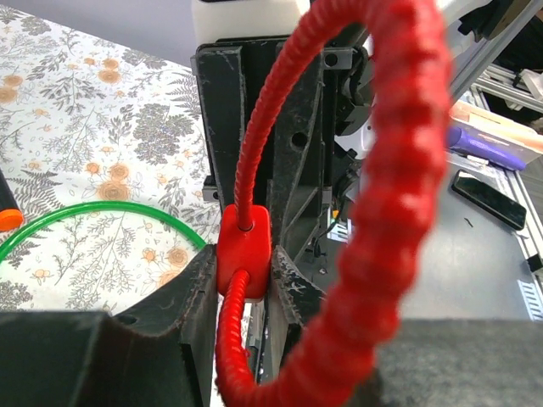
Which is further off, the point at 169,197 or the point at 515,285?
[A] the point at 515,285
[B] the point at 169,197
[A] the point at 515,285
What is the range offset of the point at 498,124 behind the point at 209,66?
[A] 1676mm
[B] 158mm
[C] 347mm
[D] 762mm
[D] 762mm
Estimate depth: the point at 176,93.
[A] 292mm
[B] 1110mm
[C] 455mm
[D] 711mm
[D] 711mm
